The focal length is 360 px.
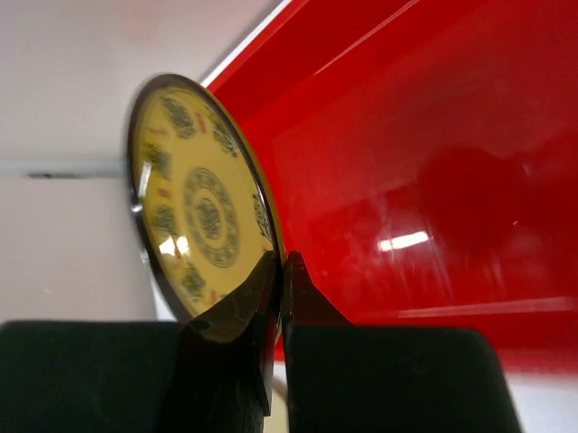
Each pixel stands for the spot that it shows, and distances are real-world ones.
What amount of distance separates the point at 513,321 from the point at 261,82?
0.321m

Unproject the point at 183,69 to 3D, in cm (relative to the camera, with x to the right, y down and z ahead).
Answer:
(-15.9, -20.4, 49.6)

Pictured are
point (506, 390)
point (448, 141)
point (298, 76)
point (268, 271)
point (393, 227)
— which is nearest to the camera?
point (506, 390)

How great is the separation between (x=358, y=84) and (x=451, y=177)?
0.126 metres

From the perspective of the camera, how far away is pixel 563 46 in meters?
0.223

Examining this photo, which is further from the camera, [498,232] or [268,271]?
[498,232]

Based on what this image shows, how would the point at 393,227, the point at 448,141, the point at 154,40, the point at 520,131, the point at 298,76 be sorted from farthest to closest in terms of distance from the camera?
the point at 154,40, the point at 298,76, the point at 393,227, the point at 448,141, the point at 520,131

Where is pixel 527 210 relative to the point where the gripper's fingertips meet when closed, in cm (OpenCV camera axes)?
(16.6, -2.1, 9.3)

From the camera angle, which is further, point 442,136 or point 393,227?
point 393,227

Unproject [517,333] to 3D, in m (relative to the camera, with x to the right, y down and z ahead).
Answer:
(0.159, 0.086, 0.253)

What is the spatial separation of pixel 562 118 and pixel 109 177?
31.21 inches

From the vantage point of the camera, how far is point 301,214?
0.401m

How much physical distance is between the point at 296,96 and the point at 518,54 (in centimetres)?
21.7

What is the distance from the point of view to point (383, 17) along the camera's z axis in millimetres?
308

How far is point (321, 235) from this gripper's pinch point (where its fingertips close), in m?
0.234

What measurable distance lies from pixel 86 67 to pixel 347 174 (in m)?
0.362

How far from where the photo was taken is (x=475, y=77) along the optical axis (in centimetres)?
26.1

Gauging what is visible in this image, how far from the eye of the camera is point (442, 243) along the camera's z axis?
11.32 inches

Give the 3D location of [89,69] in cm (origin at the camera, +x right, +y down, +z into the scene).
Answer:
(-26.6, -18.6, 45.0)

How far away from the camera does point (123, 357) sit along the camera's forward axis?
0.104 ft

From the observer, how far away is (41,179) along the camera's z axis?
682 millimetres

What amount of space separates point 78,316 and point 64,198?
234 mm

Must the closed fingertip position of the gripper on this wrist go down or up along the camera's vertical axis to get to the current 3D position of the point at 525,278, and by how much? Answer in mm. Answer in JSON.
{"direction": "down", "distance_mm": 26}

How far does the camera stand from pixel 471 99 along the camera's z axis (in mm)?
264

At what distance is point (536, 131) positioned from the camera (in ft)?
0.774

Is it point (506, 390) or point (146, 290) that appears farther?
point (146, 290)

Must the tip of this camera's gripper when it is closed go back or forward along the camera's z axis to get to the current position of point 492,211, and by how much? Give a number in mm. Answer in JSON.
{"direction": "forward", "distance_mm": 110}
